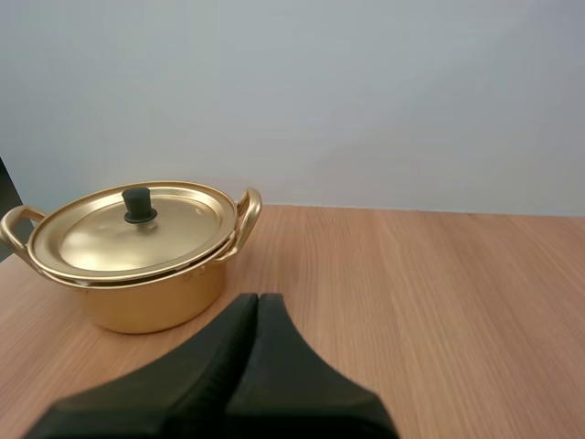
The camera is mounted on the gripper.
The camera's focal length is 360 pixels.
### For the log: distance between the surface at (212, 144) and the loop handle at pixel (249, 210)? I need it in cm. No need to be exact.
21 cm or so.

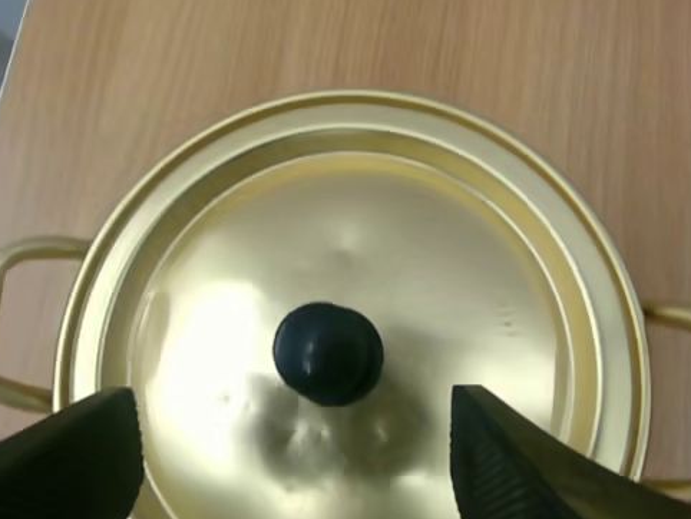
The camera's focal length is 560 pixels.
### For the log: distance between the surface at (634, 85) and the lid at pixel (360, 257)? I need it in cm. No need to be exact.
16 cm or so.

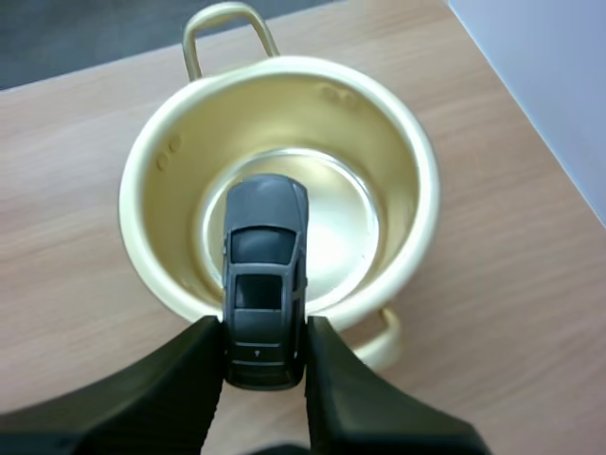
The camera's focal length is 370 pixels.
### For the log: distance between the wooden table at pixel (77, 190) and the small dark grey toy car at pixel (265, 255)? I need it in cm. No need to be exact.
23 cm or so.

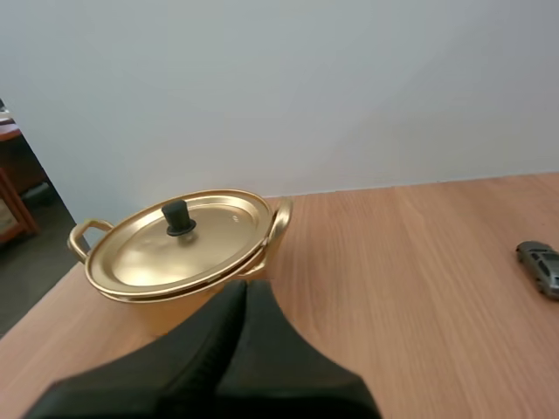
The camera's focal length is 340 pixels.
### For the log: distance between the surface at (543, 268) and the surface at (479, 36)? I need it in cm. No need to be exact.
27 cm or so.

